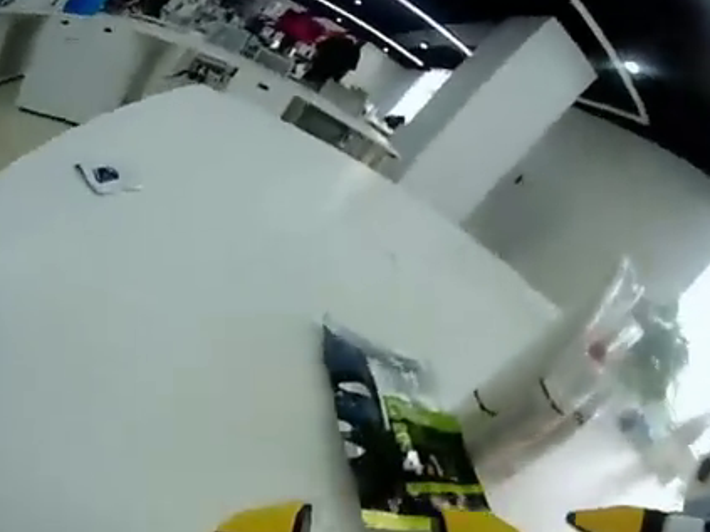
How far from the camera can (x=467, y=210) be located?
282.3 centimetres

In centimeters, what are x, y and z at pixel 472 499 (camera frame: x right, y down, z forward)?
(7.9, 15.3, 19.0)

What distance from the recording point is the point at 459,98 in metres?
2.429

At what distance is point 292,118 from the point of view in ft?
9.869

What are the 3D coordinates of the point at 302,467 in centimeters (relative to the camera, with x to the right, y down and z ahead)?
(-2.8, 10.0, 15.6)

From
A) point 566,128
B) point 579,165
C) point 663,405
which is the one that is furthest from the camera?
point 566,128

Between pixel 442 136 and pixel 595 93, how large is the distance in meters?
1.845

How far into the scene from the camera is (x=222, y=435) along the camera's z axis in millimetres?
147

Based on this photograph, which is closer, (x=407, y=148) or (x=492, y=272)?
(x=492, y=272)

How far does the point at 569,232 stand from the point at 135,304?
10.018 ft

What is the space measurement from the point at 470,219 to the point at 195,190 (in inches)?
136.44

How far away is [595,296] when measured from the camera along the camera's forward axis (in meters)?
0.195

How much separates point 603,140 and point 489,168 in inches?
50.84

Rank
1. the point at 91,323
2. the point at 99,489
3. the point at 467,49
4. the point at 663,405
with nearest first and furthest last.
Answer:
1. the point at 99,489
2. the point at 91,323
3. the point at 663,405
4. the point at 467,49

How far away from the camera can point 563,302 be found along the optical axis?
239.2 centimetres

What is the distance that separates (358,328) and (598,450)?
48.6 centimetres

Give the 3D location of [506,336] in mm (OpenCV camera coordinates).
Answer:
(246, 108, 532)

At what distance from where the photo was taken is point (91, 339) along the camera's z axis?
0.464ft

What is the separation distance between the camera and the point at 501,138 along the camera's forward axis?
2478 millimetres

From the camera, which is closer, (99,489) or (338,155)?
(99,489)

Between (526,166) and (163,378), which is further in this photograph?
(526,166)

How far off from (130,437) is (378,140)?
2.422m

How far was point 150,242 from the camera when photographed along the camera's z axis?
225mm
